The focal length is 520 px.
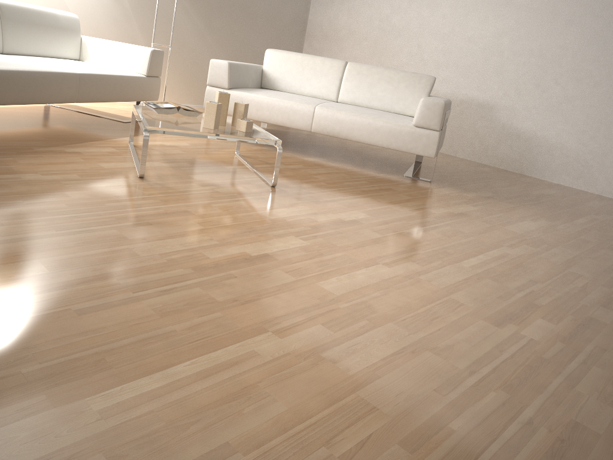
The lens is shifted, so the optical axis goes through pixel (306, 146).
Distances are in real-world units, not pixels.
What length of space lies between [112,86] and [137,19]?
1.75m

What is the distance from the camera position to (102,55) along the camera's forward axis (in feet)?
12.9

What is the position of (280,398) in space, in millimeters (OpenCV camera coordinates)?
(-53, 512, 1066)

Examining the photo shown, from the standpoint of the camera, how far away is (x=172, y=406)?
3.24ft

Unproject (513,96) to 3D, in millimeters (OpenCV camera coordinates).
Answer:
(1944, -462, 4914)

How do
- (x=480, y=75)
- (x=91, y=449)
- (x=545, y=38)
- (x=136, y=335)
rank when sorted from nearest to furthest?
(x=91, y=449), (x=136, y=335), (x=545, y=38), (x=480, y=75)

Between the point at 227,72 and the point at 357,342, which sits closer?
the point at 357,342

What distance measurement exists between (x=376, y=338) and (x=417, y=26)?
4.69 m

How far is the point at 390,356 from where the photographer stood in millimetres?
1298

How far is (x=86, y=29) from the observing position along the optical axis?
184 inches

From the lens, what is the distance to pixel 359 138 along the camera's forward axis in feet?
12.0

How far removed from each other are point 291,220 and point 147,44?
3.50m

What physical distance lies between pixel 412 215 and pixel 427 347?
4.38 feet

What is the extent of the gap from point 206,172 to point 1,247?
53.8 inches

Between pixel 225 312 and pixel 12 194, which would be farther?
pixel 12 194

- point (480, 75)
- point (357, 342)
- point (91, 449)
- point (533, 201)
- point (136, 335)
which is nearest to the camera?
point (91, 449)

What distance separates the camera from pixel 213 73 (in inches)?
156

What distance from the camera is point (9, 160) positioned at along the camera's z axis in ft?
7.96

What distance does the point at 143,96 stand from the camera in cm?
385

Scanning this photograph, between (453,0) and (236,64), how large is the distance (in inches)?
101

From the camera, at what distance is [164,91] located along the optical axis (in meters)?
4.73

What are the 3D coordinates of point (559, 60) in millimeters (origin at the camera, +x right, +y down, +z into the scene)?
(2241, -755, 4644)

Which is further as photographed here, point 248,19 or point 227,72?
point 248,19
